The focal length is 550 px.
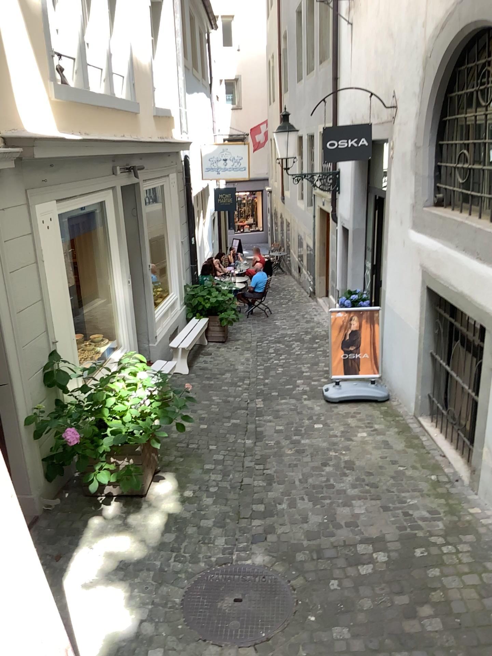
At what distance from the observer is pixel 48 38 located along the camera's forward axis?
456cm

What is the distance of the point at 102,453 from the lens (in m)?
4.53

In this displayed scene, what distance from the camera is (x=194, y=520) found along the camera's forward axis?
4.30 meters

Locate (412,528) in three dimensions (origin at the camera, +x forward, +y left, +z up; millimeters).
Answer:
(4004, -1213, -1479)

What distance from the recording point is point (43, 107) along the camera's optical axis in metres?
4.45

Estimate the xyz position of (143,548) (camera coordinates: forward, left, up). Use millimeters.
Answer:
(3959, 750, -1611)

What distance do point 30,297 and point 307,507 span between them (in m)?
2.73

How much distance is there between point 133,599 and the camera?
11.4 ft

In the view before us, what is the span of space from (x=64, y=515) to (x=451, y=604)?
2.84 m

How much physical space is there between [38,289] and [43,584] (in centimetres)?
251

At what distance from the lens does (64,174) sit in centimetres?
478

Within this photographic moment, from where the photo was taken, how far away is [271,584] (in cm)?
360

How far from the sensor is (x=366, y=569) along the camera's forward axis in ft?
11.9

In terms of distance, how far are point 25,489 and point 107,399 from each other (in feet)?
2.96

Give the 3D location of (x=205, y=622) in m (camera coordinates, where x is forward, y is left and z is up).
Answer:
(3.31, 0.25, -1.80)

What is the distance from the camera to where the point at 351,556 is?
12.4ft

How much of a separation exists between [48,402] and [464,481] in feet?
11.3
